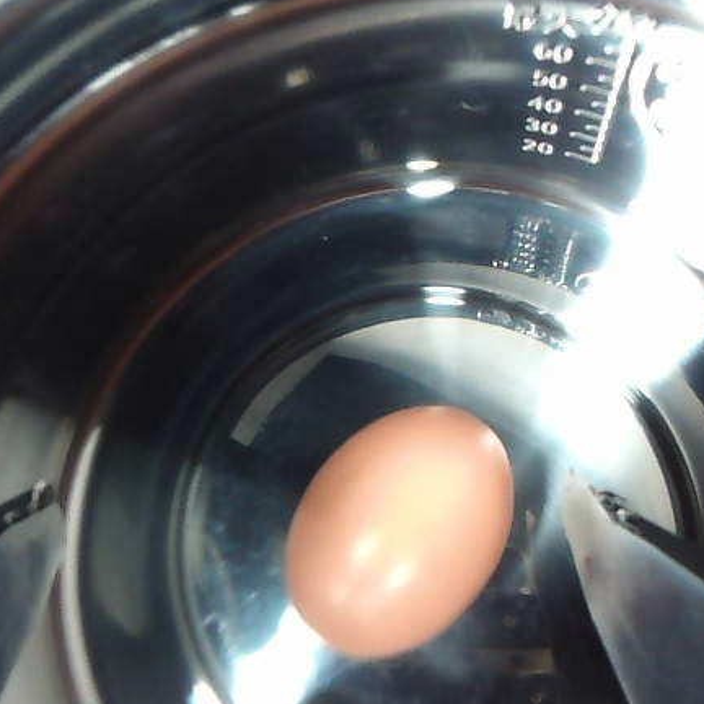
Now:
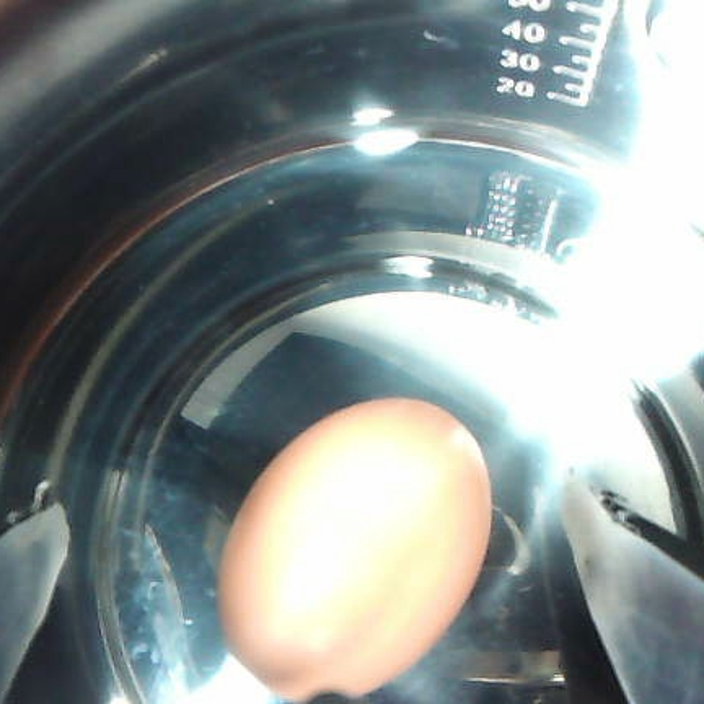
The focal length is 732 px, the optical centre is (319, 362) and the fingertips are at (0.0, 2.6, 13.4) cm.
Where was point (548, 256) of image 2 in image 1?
[566, 287]
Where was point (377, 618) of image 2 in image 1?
[415, 591]
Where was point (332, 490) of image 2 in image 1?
[377, 481]
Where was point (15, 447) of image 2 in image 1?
[109, 434]
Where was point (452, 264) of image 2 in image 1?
[480, 293]
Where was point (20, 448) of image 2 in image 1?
[112, 436]
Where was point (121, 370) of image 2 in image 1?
[197, 377]
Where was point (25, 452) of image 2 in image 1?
[116, 440]
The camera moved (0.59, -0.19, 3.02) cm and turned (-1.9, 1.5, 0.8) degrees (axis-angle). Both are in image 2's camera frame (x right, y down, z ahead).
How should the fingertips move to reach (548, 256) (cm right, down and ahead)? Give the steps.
Match in image 1: (566, 287)
Lens distortion: small, but there's too little parallax to triangulate reliably
Estimated depth ≈ 17.9 cm
Right of the camera = (x − centre x) × depth / focal length = (548 − 319) × 17.9 / 732 = 5.6 cm
Down from the camera = (y − centre y) × depth / focal length = (256 − 362) × 17.9 / 732 = -2.6 cm
From the fingertips = (right, down, depth) − fingertips = (5.6, -2.6, 17.9) − (0.0, 2.6, 13.4) = (5.6, -5.2, 4.5) cm
Would closing now pinch that exact spot? no
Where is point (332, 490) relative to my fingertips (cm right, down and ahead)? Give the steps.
Match in image 1: (377, 481)
Lens distortion: small
With the camera's turn undone = (377, 481) rotated by (1.9, -1.5, -0.8) degrees = (359, 455)
Disparity in y = 455 − 490 = -35 px
Pixels from centre = 455 − 362 = 93 px
Depth = (focal length × move down − pixels from centre × move ahead) / disparity = (732 × (-0.19) − 93 × 3.02) / (-35) = (-139.08 − 280.86) / (-35) = -419.94 / (-35) = 12.0 cm
Right of the camera = (x − centre x) × depth / focal length = (332 − 319) × 12.0 / 732 = 0.2 cm
Down from the camera = (y − centre y) × depth / focal length = (490 − 362) × 12.0 / 732 = 2.1 cm
From the fingertips = (right, down, depth) − fingertips = (0.2, 2.1, 12.0) − (0.0, 2.6, 13.4) = (0.2, -0.5, -1.4) cm
Would closing now pinch that exact spot? yes
